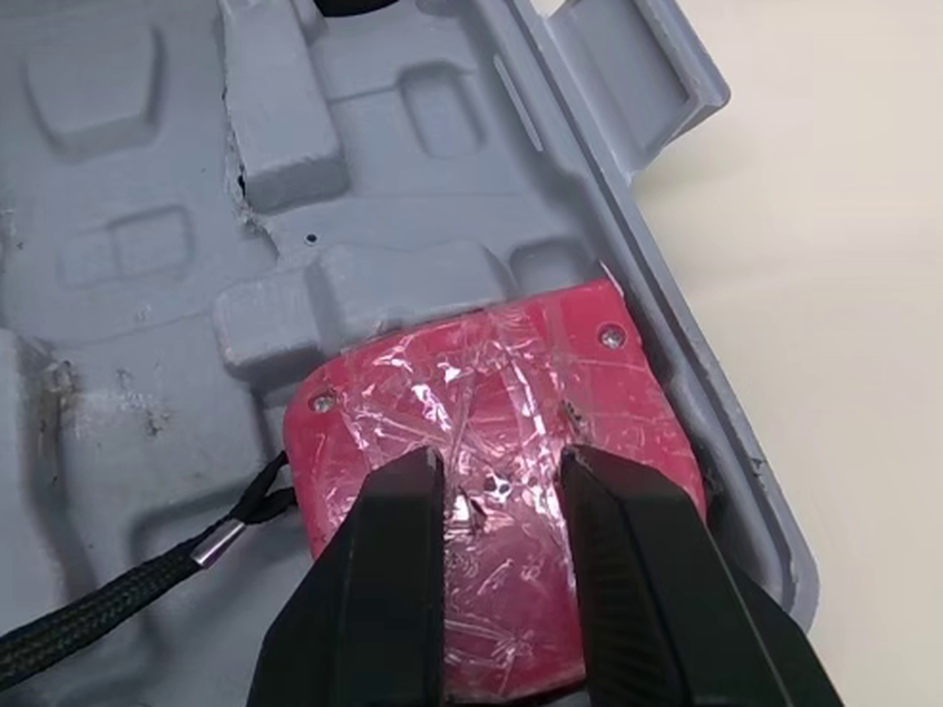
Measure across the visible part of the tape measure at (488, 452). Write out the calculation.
Real size ≈ 5.5 cm
Endpoints: (450, 318), (556, 689)
Size in pixels = √((556 - 450)² + (689 - 318)²) = 386 px
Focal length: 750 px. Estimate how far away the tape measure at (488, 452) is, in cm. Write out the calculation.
Depth = focal length · real size / size in pixels = 750 · 5.5 / 386 = 10.7 cm
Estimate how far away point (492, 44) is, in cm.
15.1
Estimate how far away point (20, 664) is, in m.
0.092
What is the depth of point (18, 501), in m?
0.108
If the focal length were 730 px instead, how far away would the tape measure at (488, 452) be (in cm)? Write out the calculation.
Depth = focal length · real size / size in pixels = 730 · 5.5 / 386 = 10.4 cm
